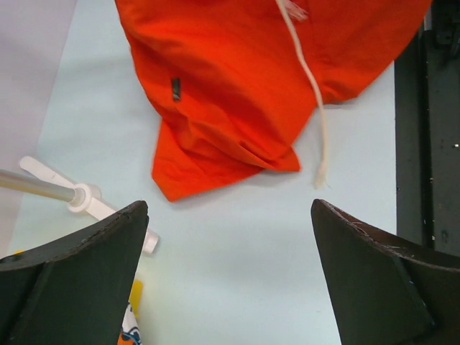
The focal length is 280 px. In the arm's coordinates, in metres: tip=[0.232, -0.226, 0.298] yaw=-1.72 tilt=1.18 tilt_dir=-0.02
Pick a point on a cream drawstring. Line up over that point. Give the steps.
Cream drawstring: pixel (290, 11)
Going straight down, the gripper lands at: (291, 238)
Error right in the image ≈ 0.030 m
Error up in the image ≈ 0.293 m
Image right, in the arm's axes = (cos(yaw), sin(yaw)) = (cos(-1.72), sin(-1.72)) = (-0.149, -0.989)
Image up, in the arm's axes = (-sin(yaw), cos(yaw)) = (0.989, -0.149)
Move = error right × image right + error up × image up = 0.030 × (-0.149, -0.989) + 0.293 × (0.989, -0.149) = (0.285, -0.073) m
Goal = tip + move = (0.232, -0.226) + (0.285, -0.073) = (0.517, -0.299) m
Length of the move = √(0.285² + (-0.073)²) = 0.294 m
Lined up already (within 0.02 m)? 0.294 ≥ 0.02, so no
